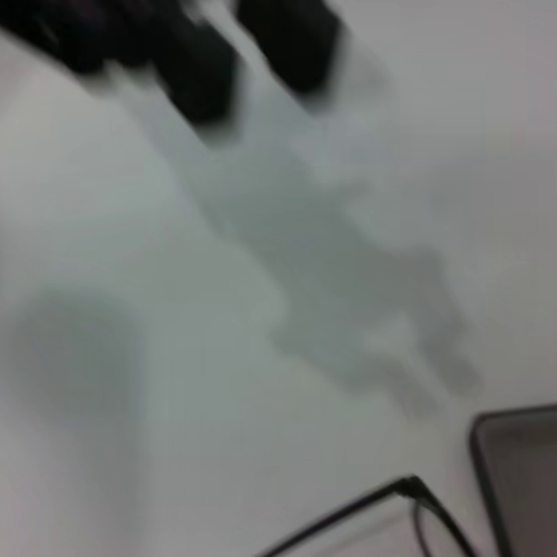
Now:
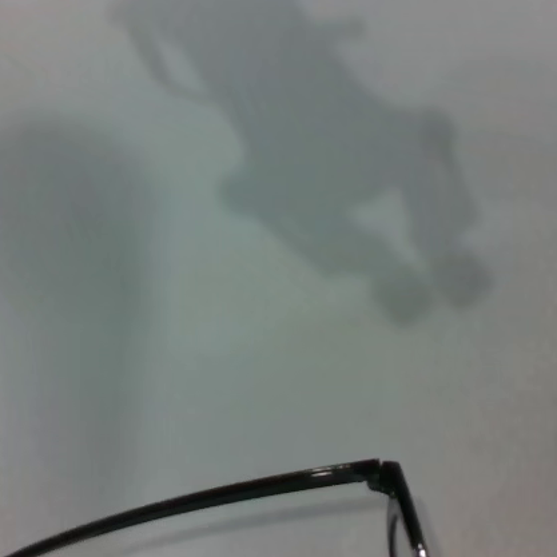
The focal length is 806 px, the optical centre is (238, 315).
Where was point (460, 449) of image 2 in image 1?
[375, 461]
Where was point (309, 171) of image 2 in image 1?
[248, 283]
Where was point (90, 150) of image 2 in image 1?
[93, 292]
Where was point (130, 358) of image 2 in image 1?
[139, 433]
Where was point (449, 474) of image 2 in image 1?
[369, 480]
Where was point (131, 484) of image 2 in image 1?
[150, 518]
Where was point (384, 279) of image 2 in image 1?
[309, 351]
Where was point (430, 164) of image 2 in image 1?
[333, 266]
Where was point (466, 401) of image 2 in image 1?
[376, 428]
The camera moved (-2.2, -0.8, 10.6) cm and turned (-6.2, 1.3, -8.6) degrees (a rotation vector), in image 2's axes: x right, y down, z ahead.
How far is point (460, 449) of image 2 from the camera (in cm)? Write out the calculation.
In image 1: (375, 461)
Lens distortion: small
With the camera's turn undone = (375, 461) rotated by (6.2, -1.3, 8.6) degrees = (338, 389)
Parallax in x = 338 - 460 = -122 px
Pixels from centre = 338 - 238 = 100 px
Depth = (focal length * move right - pixels from centre * move ahead) / parallax = (806 * (-2.2) - 100 * 10.6) / (-122) = (-1773.2 - 1060) / (-122) = -2833.2 / (-122) = 23.2 cm
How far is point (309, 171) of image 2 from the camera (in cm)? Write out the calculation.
In image 1: (248, 283)
Lens distortion: small
With the camera's turn undone = (248, 283) rotated by (6.2, -1.3, 8.6) degrees = (241, 196)
Parallax in x = 241 - 309 = -68 px
Pixels from centre = 241 - 238 = 3 px
Depth = (focal length * move right - pixels from centre * move ahead) / parallax = (806 * (-2.2) - 3 * 10.6) / (-68) = (-1773.2 - 31.8) / (-68) = -1805 / (-68) = 26.5 cm
